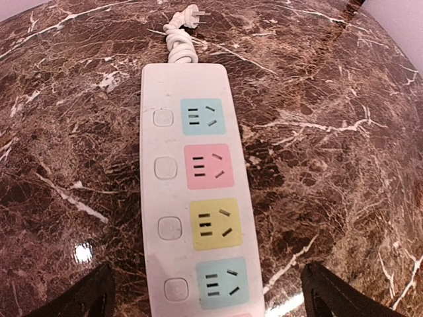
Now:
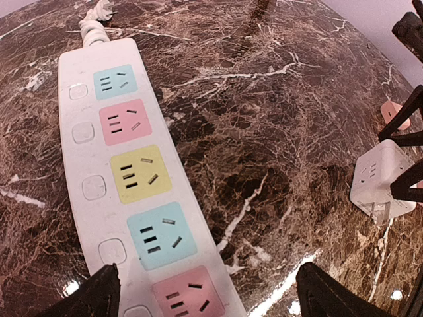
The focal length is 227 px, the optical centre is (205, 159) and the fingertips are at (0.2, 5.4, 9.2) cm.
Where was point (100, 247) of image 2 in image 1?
[166, 283]
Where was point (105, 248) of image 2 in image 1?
[170, 285]
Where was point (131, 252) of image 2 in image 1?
[194, 293]
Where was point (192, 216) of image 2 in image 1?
[252, 272]
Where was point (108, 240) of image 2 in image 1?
[175, 278]
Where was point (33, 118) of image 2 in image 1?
[105, 124]
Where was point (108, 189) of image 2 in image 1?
[183, 233]
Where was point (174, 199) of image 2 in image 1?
[241, 254]
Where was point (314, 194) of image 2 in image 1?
[350, 259]
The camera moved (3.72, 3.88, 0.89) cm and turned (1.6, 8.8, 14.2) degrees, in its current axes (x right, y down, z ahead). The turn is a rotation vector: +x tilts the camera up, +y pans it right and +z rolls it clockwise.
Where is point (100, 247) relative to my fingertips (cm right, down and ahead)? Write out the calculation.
In image 1: (166, 283)
Lens distortion: too large to triangulate
Depth ~ 11.5 cm
Right of the camera ~ -6.1 cm
Down from the camera ~ 5.1 cm
From the fingertips = (right, down, depth) - fingertips = (-6.1, 5.1, 11.5) - (0.2, 5.4, 9.2) = (-6.3, -0.3, 2.3) cm
Would closing now pinch that exact spot? no
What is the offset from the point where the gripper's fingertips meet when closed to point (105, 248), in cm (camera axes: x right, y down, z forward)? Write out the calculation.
In image 1: (170, 285)
Lens distortion: too large to triangulate
Depth ~ 11.5 cm
Right of the camera ~ -5.8 cm
Down from the camera ~ 5.1 cm
From the fingertips = (right, down, depth) - fingertips = (-5.8, 5.1, 11.5) - (0.2, 5.4, 9.2) = (-6.0, -0.3, 2.3) cm
Would closing now pinch that exact spot? no
